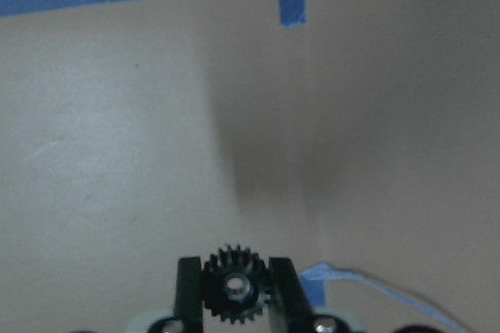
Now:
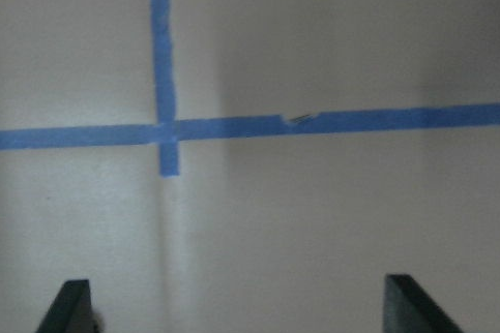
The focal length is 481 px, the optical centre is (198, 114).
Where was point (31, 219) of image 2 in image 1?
[115, 97]
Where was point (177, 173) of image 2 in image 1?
[303, 20]
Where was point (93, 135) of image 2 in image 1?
out of view
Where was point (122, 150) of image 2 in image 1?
out of view
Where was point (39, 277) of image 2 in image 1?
[127, 171]
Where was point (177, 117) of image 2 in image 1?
out of view
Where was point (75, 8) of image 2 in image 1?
out of view
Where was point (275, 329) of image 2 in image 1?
[426, 212]
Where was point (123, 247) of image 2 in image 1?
[234, 124]
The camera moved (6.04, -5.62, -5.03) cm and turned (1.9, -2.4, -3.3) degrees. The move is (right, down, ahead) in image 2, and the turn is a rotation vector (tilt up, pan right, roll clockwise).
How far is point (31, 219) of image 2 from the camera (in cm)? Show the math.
In image 1: (115, 97)
Lens distortion: small
Corrected for the turn = (115, 97) rotated by (-1.9, 2.4, 3.3) degrees = (136, 109)
Disparity in y = 109 - 219 = -110 px
Pixels from centre = 109 - 114 = -5 px
Depth = (focal length * move down - pixels from centre * move ahead) / disparity = (481 * (-5.62) - (-5) * (-5.03)) / (-110) = (-2703.22 - 25.15) / (-110) = -2728.37 / (-110) = 24.8 cm
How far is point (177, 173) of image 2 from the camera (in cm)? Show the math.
In image 1: (303, 20)
Lens distortion: small
Corrected for the turn = (303, 20) rotated by (-1.9, 2.4, 3.3) degrees = (328, 42)
Disparity in x = 328 - 177 = 151 px
Pixels from centre = 328 - 198 = 130 px
Depth = (focal length * move right - pixels from centre * move ahead) / disparity = (481 * 6.04 - 130 * (-5.03)) / 151 = (2905.24 - (-653.9)) / 151 = 3559.14 / 151 = 23.6 cm
